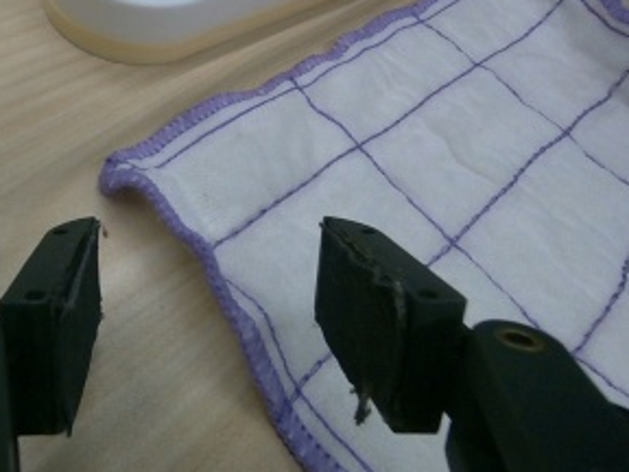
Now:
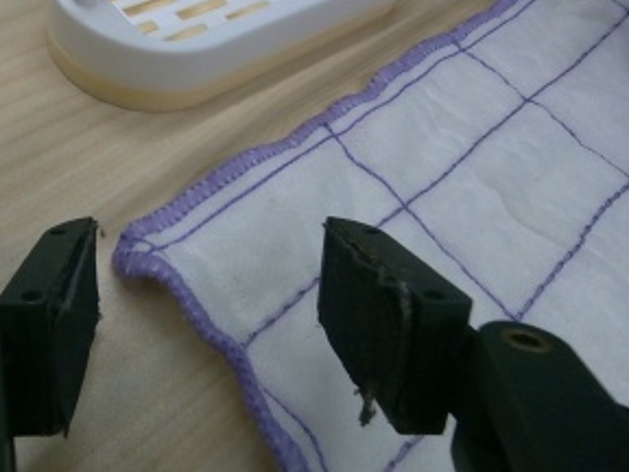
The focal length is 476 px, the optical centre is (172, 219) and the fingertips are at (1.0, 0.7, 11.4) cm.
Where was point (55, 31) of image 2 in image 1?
out of view
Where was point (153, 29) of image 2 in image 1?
out of view
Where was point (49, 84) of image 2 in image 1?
[44, 39]
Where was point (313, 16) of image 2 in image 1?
out of view
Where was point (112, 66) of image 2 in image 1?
[100, 20]
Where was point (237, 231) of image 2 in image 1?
[208, 158]
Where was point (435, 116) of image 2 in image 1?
[391, 75]
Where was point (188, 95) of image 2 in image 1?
[168, 49]
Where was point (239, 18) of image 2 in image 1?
out of view
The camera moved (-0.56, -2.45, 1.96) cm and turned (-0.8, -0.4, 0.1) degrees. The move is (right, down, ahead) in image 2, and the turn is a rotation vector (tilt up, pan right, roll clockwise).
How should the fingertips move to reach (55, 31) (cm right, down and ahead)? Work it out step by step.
In image 1: out of view, so can't triangulate
Depth ≈ 14.3 cm
Right of the camera = (x − centre x) × depth / focal length = (55 − 172) × 14.3 / 476 = -3.5 cm
Down from the camera = (y − centre y) × depth / focal length = (31 − 219) × 14.3 / 476 = -5.6 cm
From the fingertips = (right, down, depth) − fingertips = (-3.5, -5.6, 14.3) − (1.0, 0.7, 11.4) = (-4.5, -6.3, 2.9) cm
Between the fingers? no
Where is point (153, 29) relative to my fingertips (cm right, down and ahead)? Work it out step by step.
In image 1: out of view, so can't triangulate
Depth ≈ 15.5 cm
Right of the camera = (x − centre x) × depth / focal length = (153 − 172) × 15.5 / 476 = -0.6 cm
Down from the camera = (y − centre y) × depth / focal length = (29 − 219) × 15.5 / 476 = -6.2 cm
From the fingertips = (right, down, depth) − fingertips = (-0.6, -6.2, 15.5) − (1.0, 0.7, 11.4) = (-1.6, -6.9, 4.1) cm
Between the fingers? no
